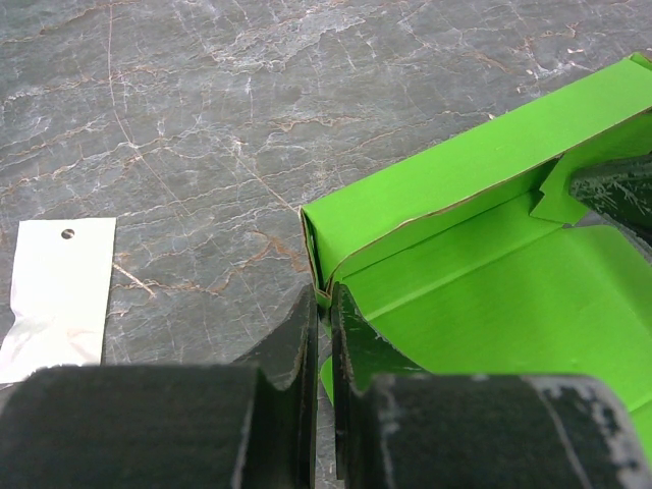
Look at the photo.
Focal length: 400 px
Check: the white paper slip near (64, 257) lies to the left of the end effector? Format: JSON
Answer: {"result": true}
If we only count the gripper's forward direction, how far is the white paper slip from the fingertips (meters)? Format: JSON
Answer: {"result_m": 0.04}
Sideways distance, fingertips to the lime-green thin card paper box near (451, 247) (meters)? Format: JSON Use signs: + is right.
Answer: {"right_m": 0.06}
